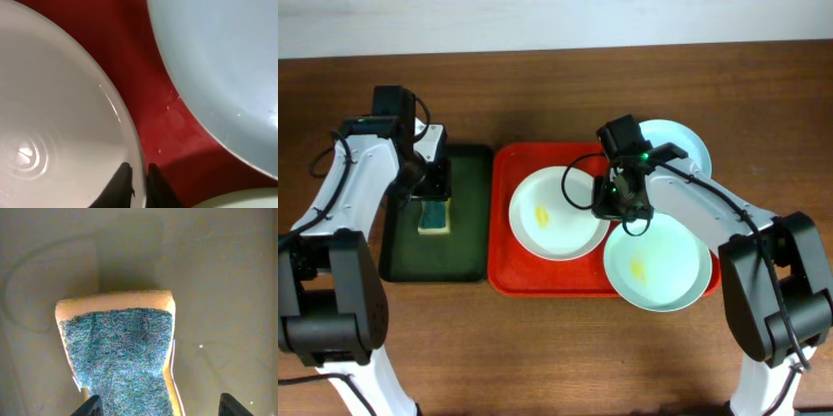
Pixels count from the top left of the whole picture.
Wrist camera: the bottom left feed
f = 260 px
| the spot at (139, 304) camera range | 0.11 m |
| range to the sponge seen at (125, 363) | 0.12 m |
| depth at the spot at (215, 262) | 0.13 m |
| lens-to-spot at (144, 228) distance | 0.13 m |
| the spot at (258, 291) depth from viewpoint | 0.14 m |
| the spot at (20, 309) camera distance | 0.14 m |
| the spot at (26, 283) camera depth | 0.13 m |
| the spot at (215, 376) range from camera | 0.15 m |
